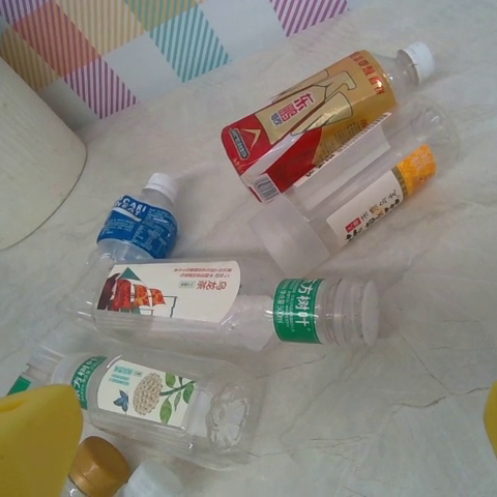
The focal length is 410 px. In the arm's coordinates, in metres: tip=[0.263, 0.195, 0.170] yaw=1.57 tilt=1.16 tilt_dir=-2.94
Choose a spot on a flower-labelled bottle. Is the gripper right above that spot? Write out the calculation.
Flower-labelled bottle: at (191, 408)
Where the gripper would land: (416, 489)
Offset right in the picture ≈ -0.105 m
Offset up in the picture ≈ 0.041 m
Picture right, in the arm's axes = (cos(yaw), sin(yaw)) = (cos(1.57), sin(1.57)) = (0.001, 1.000)
Picture up, in the arm's axes = (-sin(yaw), cos(yaw)) = (-1.000, 0.001)
Move = offset right × picture right + offset up × picture up = -0.105 × (0.001, 1.000) + 0.041 × (-1.000, 0.001) = (-0.041, -0.105) m
Goal = tip + move = (0.263, 0.195) + (-0.041, -0.105) = (0.222, 0.090) m
Length of the move = √((-0.041)² + (-0.105)²) = 0.113 m
Lined up (within 0.02 m)? 0.113 ≥ 0.02, so no
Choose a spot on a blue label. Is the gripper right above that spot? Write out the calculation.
Blue label: at (149, 227)
Where the gripper would land: (416, 489)
Offset right in the picture ≈ -0.179 m
Offset up in the picture ≈ 0.210 m
Picture right, in the arm's axes = (cos(yaw), sin(yaw)) = (cos(1.57), sin(1.57)) = (0.001, 1.000)
Picture up, in the arm's axes = (-sin(yaw), cos(yaw)) = (-1.000, 0.001)
Move = offset right × picture right + offset up × picture up = -0.179 × (0.001, 1.000) + 0.210 × (-1.000, 0.001) = (-0.210, -0.179) m
Goal = tip + move = (0.263, 0.195) + (-0.210, -0.179) = (0.053, 0.016) m
Length of the move = √((-0.210)² + (-0.179)²) = 0.276 m
Lined up (within 0.02 m)? 0.276 ≥ 0.02, so no
